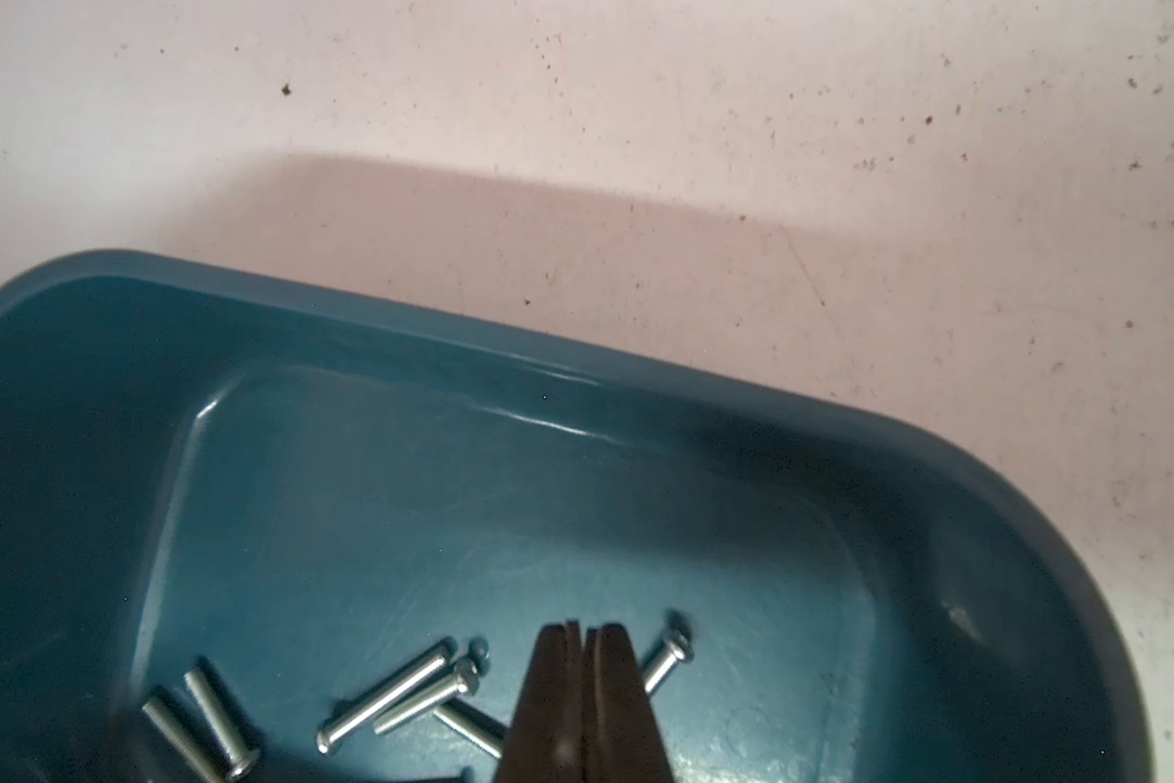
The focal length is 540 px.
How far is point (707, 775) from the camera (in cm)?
14.8
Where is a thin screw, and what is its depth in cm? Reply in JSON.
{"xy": [375, 702], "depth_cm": 15.9}
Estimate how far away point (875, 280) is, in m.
0.16
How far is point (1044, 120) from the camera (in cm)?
16.2
